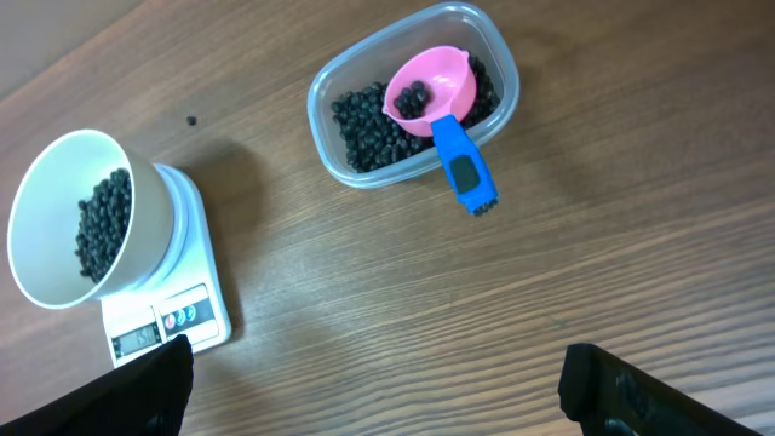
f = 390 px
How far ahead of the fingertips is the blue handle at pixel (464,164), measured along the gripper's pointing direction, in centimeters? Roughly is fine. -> 18
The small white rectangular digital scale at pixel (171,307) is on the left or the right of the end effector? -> left
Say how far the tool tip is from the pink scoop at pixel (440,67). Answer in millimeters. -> 290
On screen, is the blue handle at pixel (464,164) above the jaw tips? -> yes
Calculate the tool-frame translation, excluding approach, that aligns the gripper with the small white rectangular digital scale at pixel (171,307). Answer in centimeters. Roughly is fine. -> left by 22, down by 18
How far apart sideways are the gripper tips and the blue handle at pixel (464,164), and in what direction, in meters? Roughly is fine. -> right by 0.05
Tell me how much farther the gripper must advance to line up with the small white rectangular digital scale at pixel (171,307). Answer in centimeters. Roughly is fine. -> 26
